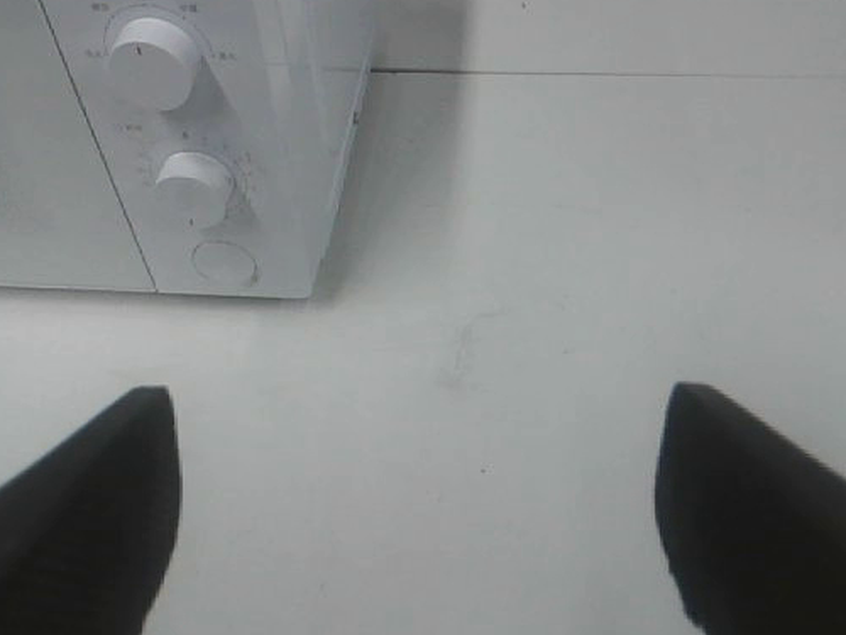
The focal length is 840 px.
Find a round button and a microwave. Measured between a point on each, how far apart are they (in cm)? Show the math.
Round button: pixel (154, 60), depth ≈ 35.7 cm
Microwave: pixel (120, 39), depth ≈ 35.5 cm
Difference in the image plane ≈ 1.6 cm
Depth difference = 35.7 - 35.5 = 0.2 cm
Straight-line distance = √(difference in the image plane² + depth difference²) = √(1.6² + 0.2²) = 1.6 cm
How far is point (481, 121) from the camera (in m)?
0.621
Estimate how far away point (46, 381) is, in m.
0.480
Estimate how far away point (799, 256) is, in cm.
51.6
